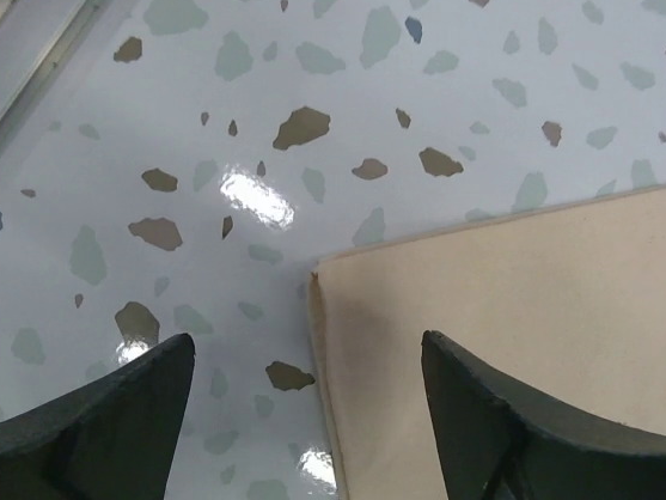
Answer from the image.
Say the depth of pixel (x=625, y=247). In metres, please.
0.201 m

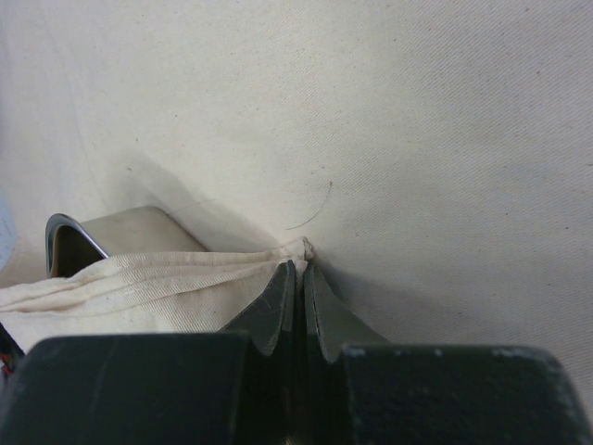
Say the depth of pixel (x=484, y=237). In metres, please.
0.106 m

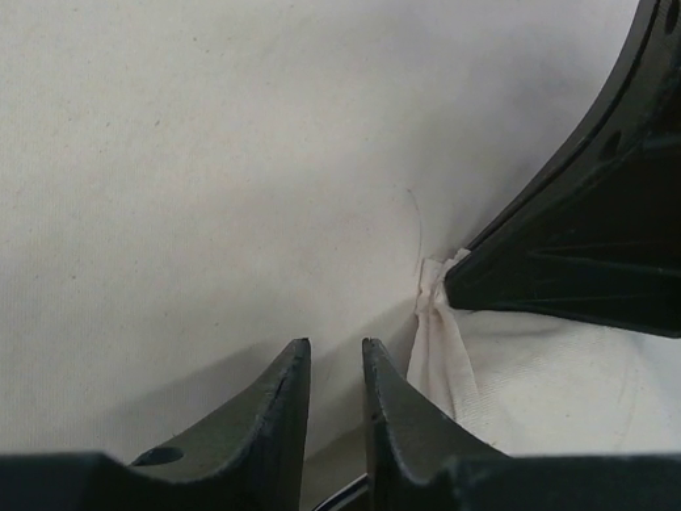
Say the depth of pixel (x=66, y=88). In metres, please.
0.147 m

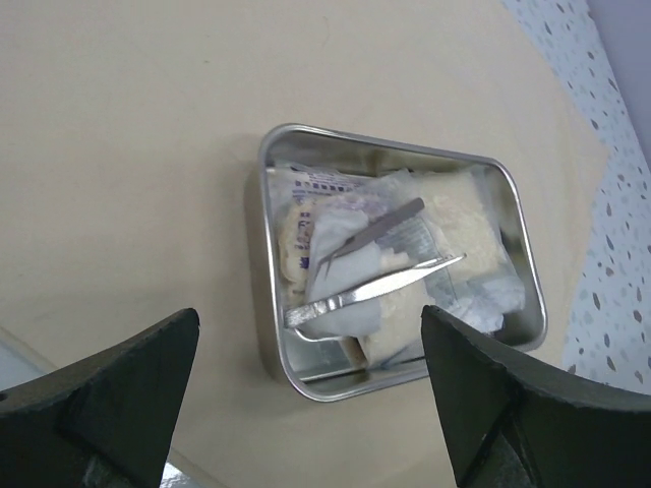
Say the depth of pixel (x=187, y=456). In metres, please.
0.206 m

